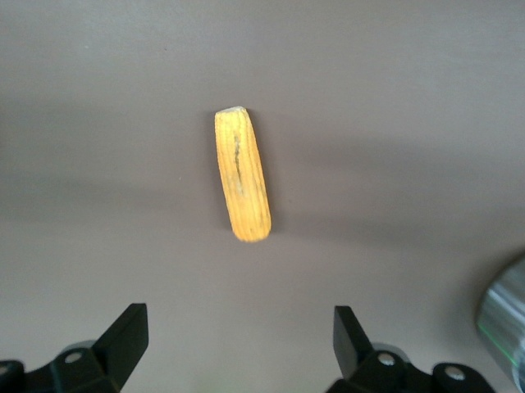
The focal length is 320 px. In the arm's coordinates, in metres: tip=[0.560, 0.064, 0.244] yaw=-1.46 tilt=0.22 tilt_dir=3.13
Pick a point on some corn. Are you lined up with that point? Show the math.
Corn: at (238, 153)
Going straight down, the gripper lands at: (257, 191)
Error right in the picture ≈ -0.019 m
Error up in the picture ≈ 0.043 m
Picture right, in the arm's axes = (cos(yaw), sin(yaw)) = (cos(-1.46), sin(-1.46)) = (0.111, -0.994)
Picture up, in the arm's axes = (-sin(yaw), cos(yaw)) = (0.994, 0.111)
Move = error right × picture right + error up × picture up = -0.019 × (0.111, -0.994) + 0.043 × (0.994, 0.111) = (0.041, 0.024) m
Target = tip + move = (0.560, 0.064) + (0.041, 0.024) = (0.601, 0.088) m
Distance to move = √(0.041² + 0.024²) = 0.048 m
Lined up (within 0.02 m)? 0.048 ≥ 0.02, so no
